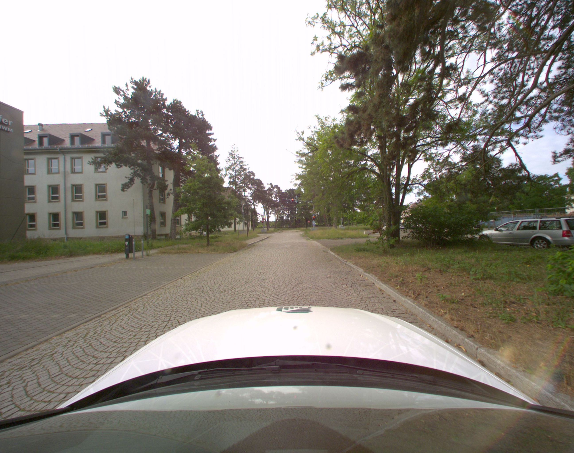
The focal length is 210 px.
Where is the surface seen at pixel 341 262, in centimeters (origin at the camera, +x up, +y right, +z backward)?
(-161, 220, -943)

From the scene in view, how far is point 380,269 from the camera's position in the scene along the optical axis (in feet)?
20.6

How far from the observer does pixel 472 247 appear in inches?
385

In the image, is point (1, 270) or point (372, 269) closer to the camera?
point (372, 269)

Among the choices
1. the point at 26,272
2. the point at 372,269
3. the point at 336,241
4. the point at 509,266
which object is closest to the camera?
the point at 509,266

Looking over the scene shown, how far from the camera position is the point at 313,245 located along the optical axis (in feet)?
58.0

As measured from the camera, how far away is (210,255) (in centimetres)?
1344

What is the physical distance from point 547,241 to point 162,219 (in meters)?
37.7

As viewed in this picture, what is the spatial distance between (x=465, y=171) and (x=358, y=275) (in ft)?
21.4

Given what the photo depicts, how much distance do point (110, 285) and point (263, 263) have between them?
5.12 meters

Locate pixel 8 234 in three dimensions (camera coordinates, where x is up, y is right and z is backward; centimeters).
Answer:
(-61, -1877, -1426)

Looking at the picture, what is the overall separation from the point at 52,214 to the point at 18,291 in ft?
103

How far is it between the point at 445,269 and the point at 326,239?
1863 centimetres

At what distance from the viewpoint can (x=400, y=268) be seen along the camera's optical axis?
5961mm

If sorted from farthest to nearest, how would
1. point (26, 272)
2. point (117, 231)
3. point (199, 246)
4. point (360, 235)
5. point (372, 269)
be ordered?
point (117, 231) → point (360, 235) → point (199, 246) → point (26, 272) → point (372, 269)

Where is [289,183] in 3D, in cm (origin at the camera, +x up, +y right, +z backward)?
(286, -7, -1502)

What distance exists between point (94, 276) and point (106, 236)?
25077mm

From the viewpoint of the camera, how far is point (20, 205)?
14.9 metres

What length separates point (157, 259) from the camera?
1213 centimetres

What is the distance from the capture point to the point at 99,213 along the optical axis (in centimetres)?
2729

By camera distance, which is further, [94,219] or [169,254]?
[94,219]

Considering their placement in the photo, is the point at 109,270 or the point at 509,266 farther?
the point at 109,270

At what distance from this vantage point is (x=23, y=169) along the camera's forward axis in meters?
15.2
